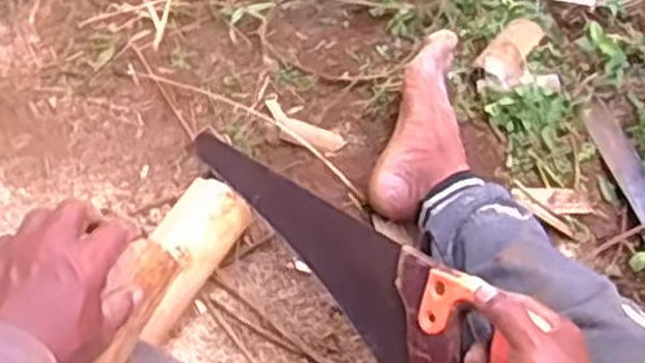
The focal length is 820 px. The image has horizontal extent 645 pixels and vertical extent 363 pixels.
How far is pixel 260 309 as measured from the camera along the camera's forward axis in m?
0.866

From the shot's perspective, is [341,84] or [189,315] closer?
[189,315]

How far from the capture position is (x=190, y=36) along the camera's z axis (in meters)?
1.062

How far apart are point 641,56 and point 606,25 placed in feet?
0.217

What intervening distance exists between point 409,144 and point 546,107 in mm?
205

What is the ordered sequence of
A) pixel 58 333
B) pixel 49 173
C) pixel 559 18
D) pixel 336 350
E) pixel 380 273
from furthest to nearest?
pixel 559 18, pixel 49 173, pixel 336 350, pixel 380 273, pixel 58 333

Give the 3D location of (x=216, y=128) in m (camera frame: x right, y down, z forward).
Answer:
(-0.125, -0.063, 0.981)

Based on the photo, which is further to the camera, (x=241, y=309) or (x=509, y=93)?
(x=509, y=93)

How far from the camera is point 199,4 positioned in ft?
3.594

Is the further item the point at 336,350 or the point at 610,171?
the point at 610,171

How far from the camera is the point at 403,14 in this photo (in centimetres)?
107.6

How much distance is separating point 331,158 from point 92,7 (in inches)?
15.11

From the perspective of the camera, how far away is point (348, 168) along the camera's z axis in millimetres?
955

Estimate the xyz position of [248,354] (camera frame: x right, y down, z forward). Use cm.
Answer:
(-7.4, 17.6, 83.8)

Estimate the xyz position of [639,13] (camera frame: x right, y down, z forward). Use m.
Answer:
(0.423, -0.224, 1.081)

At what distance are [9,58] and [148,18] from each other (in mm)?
176

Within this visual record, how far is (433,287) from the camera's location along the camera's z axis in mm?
657

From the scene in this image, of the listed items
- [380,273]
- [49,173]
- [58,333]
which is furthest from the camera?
[49,173]

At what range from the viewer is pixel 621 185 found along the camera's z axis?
94.3 centimetres

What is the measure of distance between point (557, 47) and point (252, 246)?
0.476 meters

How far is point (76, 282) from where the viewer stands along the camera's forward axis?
1.728ft

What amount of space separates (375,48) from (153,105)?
288mm

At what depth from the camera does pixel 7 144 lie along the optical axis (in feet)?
3.215
